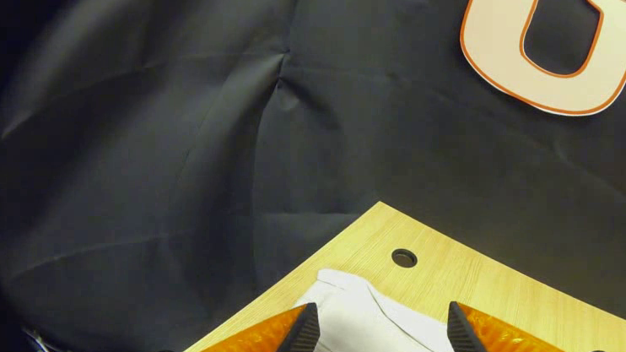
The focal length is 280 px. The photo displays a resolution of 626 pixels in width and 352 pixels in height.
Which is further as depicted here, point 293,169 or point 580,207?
point 293,169

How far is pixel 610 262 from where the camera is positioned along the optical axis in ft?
0.76

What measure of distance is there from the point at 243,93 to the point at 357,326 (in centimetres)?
47.6

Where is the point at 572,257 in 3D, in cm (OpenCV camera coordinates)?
(45.6, 16.1, 29.4)

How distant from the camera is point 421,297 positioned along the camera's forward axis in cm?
33.8

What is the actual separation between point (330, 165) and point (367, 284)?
0.28m

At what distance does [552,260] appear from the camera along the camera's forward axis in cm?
32.6

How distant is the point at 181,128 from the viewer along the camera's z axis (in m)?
0.45

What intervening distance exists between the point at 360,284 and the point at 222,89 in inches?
17.21

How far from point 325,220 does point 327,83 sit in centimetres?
33.0

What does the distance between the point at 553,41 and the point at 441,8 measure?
0.558ft

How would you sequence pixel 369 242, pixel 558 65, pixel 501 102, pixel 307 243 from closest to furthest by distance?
pixel 558 65, pixel 501 102, pixel 369 242, pixel 307 243

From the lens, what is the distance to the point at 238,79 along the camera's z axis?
46.6 centimetres

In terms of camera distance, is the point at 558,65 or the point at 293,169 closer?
the point at 558,65

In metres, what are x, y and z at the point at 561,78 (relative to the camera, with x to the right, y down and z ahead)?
(0.294, -0.158, 0.211)

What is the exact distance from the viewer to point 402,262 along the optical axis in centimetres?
40.1

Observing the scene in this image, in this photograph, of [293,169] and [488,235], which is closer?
[488,235]

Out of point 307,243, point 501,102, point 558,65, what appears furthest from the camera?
point 307,243

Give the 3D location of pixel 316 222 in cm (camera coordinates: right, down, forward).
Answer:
(0.7, 11.8, 60.3)

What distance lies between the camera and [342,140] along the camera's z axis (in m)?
0.50

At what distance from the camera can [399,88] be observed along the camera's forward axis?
0.40m

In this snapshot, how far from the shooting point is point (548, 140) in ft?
0.90

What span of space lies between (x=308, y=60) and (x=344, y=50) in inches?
2.73
